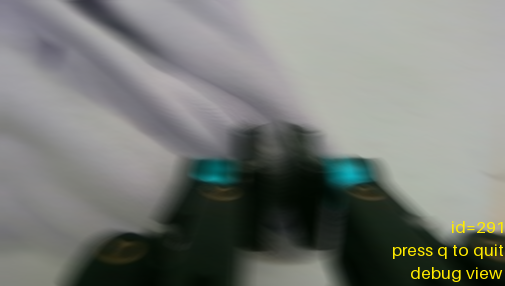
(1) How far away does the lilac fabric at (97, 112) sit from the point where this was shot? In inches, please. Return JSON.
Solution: {"value_in": 5.4}
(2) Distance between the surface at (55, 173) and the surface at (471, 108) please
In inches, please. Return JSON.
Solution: {"value_in": 9.7}
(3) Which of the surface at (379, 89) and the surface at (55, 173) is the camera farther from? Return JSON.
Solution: {"value": "surface at (379, 89)"}
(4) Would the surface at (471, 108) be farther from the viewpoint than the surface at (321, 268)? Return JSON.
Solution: {"value": true}
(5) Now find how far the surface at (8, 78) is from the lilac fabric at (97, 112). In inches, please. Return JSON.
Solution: {"value_in": 2.1}
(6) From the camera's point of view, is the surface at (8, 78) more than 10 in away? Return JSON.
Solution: {"value": false}
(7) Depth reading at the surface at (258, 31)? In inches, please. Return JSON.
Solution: {"value_in": 8.2}
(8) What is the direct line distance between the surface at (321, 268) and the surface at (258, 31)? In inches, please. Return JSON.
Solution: {"value_in": 6.3}
